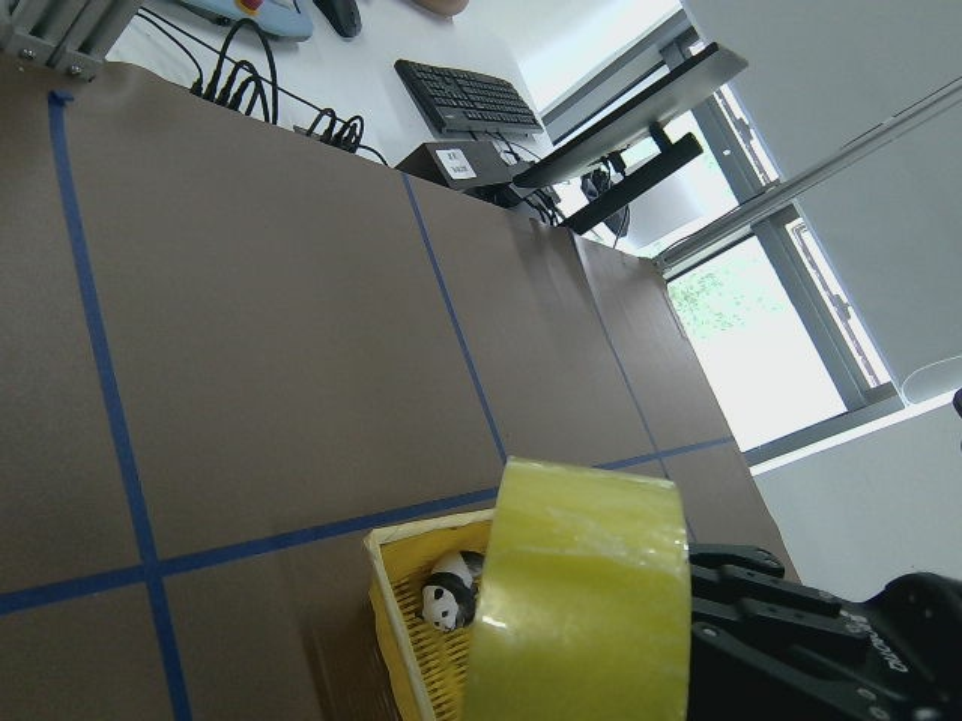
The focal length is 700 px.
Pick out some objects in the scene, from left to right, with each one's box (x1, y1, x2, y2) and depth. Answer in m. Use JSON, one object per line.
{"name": "yellow plastic basket", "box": [365, 509, 493, 721], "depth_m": 0.528}
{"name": "black keyboard", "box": [394, 60, 541, 134], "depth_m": 1.258}
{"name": "black box", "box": [397, 140, 513, 191], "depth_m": 1.080}
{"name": "panda toy", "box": [418, 551, 484, 632], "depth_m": 0.536}
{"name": "computer monitor", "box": [513, 44, 747, 188], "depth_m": 0.997}

